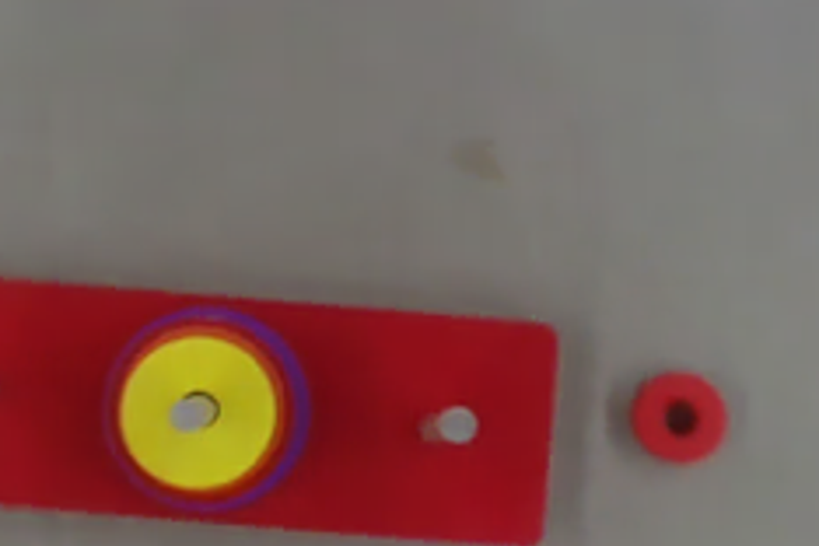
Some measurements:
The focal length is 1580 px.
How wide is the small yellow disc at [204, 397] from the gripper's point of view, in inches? 1.5
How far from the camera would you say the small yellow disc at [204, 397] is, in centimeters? 37.2
